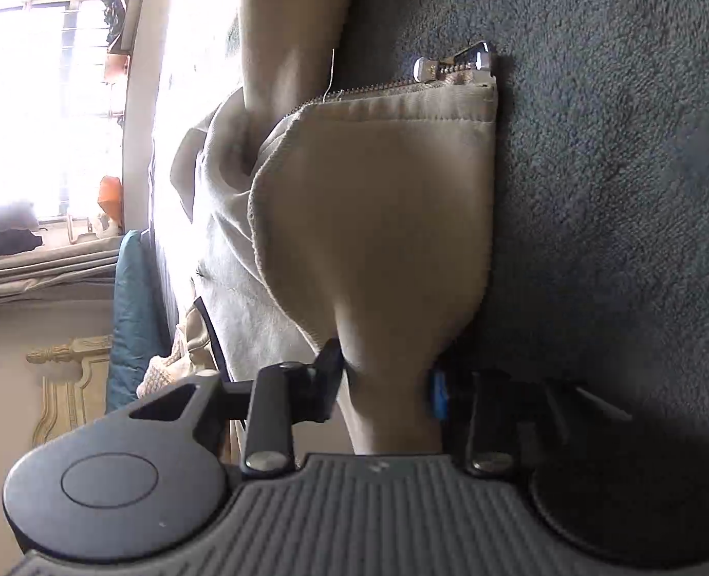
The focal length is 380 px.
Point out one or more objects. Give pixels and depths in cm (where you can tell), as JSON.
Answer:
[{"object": "blue pillow", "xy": [134, 312], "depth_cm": 116.0}, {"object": "gilt headboard", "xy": [75, 384], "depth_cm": 147.3}, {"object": "bright window", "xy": [39, 96]}]

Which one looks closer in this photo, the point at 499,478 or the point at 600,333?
the point at 499,478

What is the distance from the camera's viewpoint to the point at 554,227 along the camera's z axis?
88 millimetres

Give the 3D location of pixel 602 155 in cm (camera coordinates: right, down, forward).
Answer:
(5.9, -3.1, 7.3)

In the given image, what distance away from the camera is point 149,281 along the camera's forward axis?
1262mm

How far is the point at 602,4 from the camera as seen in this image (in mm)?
59

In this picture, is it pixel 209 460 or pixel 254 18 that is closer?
pixel 209 460

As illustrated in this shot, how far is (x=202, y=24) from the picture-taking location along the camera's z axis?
43.8 centimetres

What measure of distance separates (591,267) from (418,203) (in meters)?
0.053

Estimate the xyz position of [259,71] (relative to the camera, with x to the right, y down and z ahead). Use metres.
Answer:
(-0.048, -0.103, 0.160)

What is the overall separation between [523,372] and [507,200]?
5.0 centimetres

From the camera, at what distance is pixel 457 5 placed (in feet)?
0.318

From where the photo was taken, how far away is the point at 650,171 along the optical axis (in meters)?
0.064

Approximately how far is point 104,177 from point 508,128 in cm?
244.8

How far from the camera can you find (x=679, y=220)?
0.197ft

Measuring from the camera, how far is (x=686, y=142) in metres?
0.055

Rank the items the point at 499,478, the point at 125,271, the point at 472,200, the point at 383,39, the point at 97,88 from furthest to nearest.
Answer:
1. the point at 97,88
2. the point at 125,271
3. the point at 383,39
4. the point at 472,200
5. the point at 499,478

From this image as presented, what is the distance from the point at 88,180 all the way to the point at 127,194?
2.680 feet
